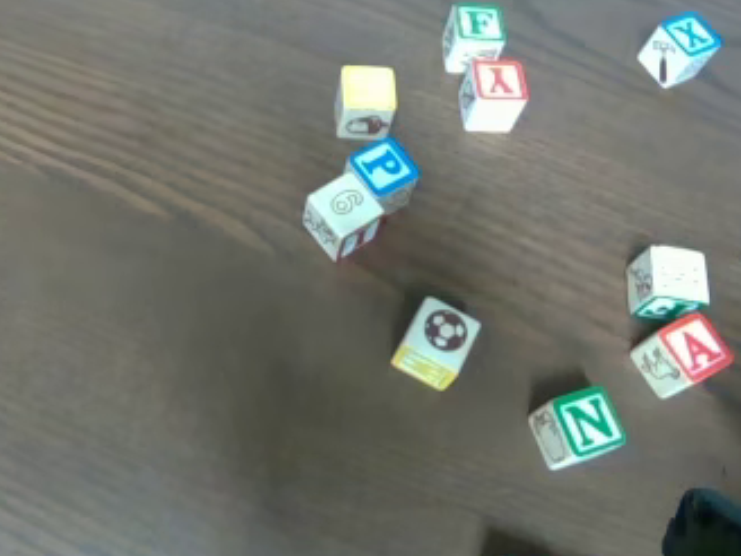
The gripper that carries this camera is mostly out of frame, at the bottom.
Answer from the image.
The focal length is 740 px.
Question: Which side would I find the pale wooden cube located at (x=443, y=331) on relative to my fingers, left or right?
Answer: right

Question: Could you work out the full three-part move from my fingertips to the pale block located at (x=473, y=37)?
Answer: 10.3 centimeters to the right / 0.6 centimeters up / 38.9 centimeters forward

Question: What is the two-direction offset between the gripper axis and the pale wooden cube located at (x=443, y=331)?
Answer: 6.9 centimeters to the right / 10.9 centimeters down

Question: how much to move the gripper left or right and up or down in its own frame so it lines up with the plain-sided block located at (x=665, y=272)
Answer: 19.0 centimeters to the right / 9.5 centimeters down

